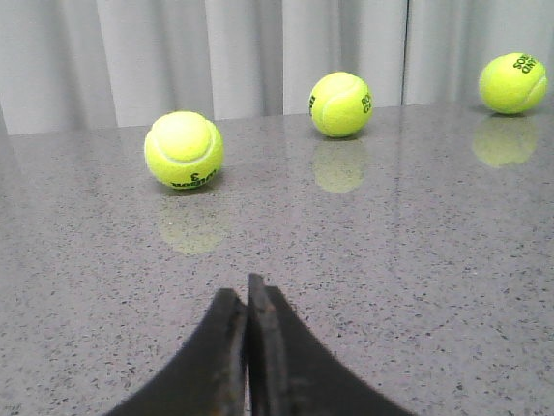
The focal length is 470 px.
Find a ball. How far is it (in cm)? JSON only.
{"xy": [183, 145], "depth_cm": 38.7}
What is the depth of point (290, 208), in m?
0.37
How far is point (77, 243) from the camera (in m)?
0.34
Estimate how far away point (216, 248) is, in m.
0.32
